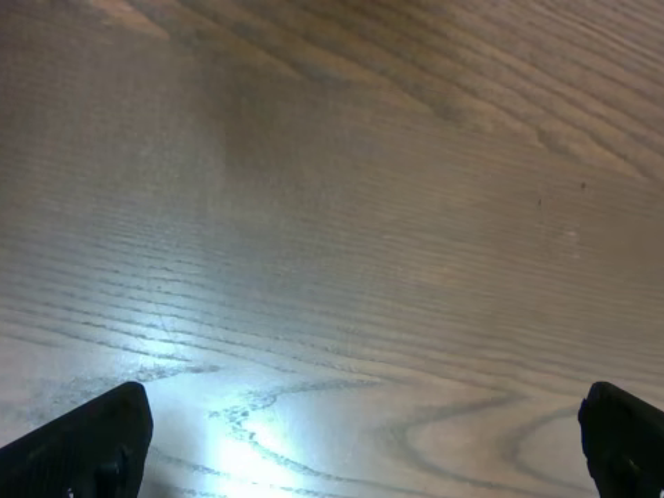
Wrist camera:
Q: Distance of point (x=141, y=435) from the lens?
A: Roughly 0.098 m
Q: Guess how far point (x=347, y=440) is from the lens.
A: Roughly 0.306 m
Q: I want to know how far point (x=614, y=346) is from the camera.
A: Roughly 0.342 m
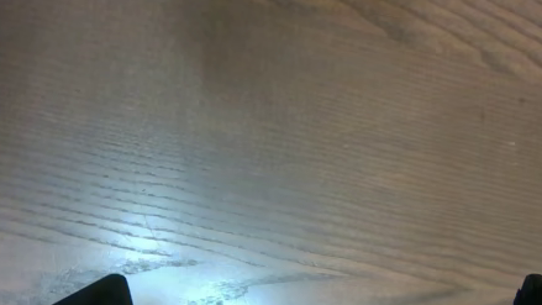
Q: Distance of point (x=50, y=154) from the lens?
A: Roughly 0.265 m
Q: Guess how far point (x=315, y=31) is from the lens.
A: Roughly 0.277 m
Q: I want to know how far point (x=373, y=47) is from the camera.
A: Roughly 0.284 m
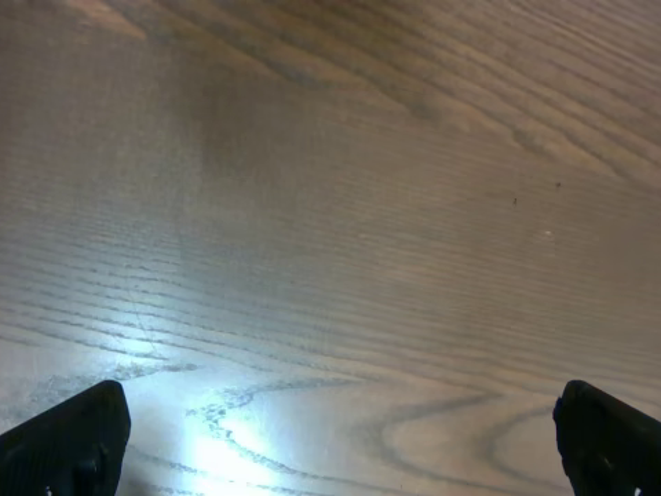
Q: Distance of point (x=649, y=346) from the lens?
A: Roughly 0.370 m
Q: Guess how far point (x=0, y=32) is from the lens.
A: Roughly 0.231 m
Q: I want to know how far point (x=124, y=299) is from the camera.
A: Roughly 0.263 m
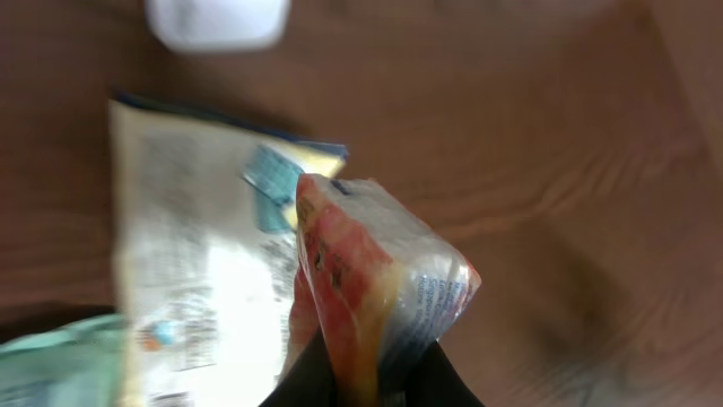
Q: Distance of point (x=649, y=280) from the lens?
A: Roughly 0.465 m
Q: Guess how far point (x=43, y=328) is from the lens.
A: Roughly 0.190 m
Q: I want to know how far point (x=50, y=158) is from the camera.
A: Roughly 0.209 m
